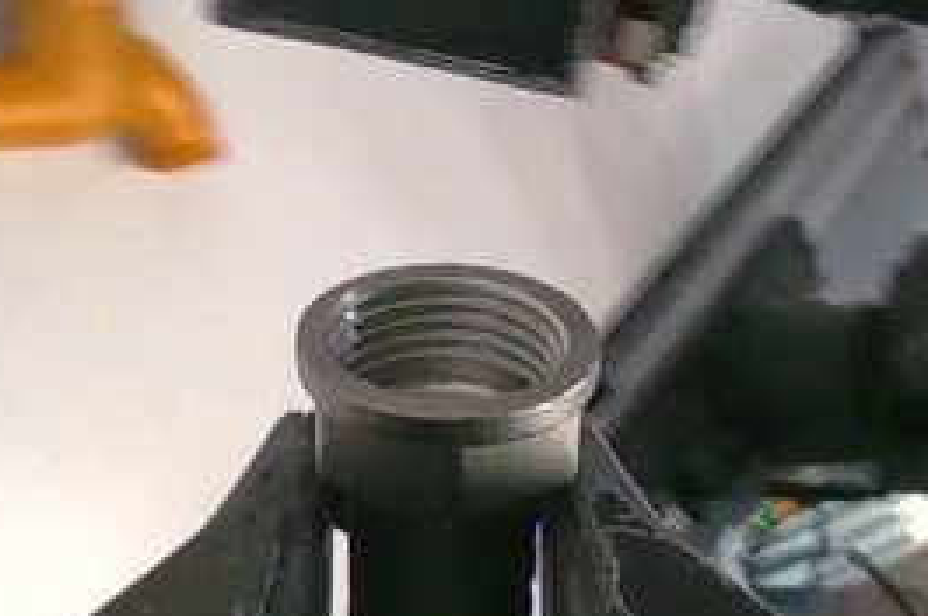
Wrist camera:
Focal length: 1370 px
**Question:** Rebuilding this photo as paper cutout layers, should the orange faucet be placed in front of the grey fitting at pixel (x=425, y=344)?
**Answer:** no

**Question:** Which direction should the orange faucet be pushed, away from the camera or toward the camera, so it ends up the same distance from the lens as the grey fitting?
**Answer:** toward the camera

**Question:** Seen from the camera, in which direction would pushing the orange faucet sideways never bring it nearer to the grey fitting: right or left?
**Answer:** left

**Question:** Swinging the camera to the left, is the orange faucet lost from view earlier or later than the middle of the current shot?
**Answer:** later

